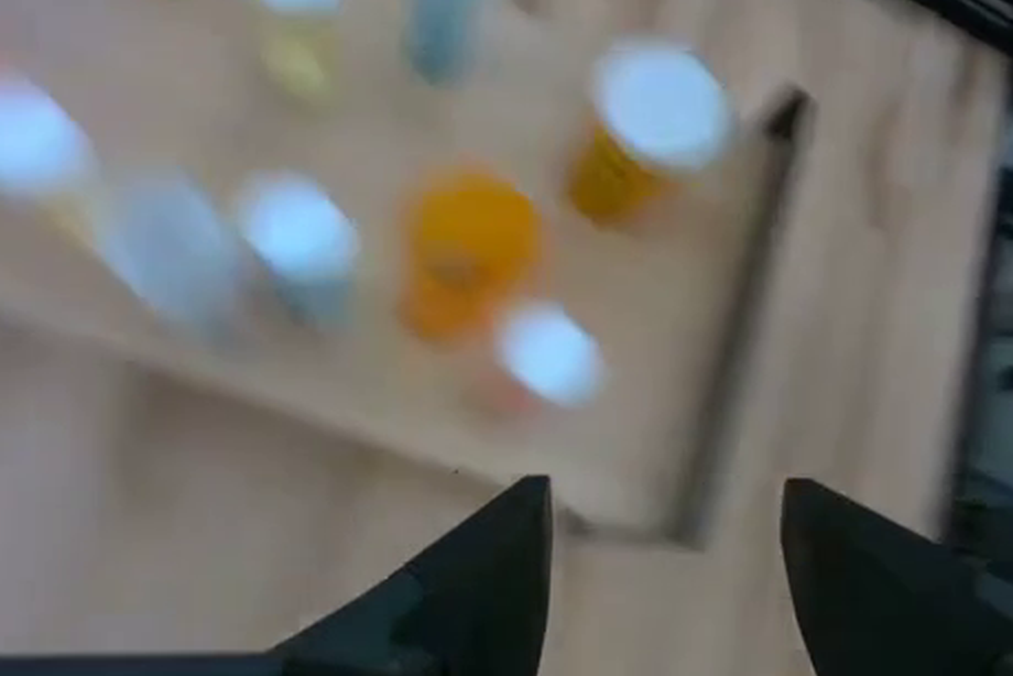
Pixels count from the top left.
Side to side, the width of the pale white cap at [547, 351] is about 0.034 meters.
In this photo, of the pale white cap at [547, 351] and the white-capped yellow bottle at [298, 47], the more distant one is the white-capped yellow bottle.
